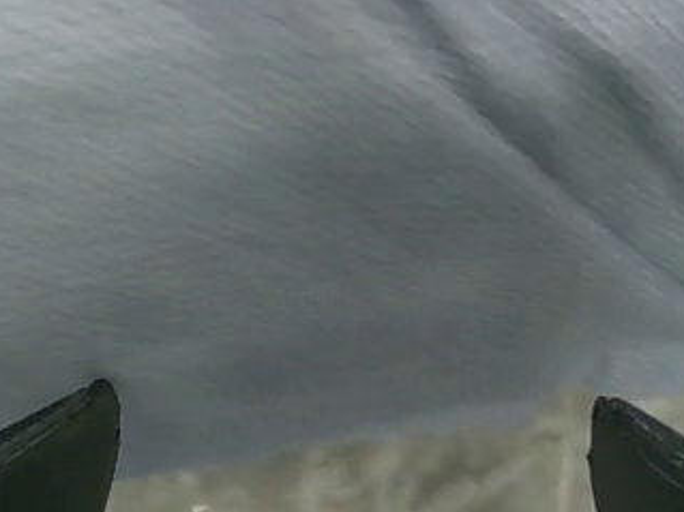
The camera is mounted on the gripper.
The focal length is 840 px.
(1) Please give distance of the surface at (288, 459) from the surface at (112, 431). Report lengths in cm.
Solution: 15.6
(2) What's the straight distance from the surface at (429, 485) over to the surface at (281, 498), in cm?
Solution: 5.7
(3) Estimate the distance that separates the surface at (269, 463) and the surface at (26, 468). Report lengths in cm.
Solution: 18.9
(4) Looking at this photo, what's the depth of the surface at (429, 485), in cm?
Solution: 31.2
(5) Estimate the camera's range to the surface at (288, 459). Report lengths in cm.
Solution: 29.7
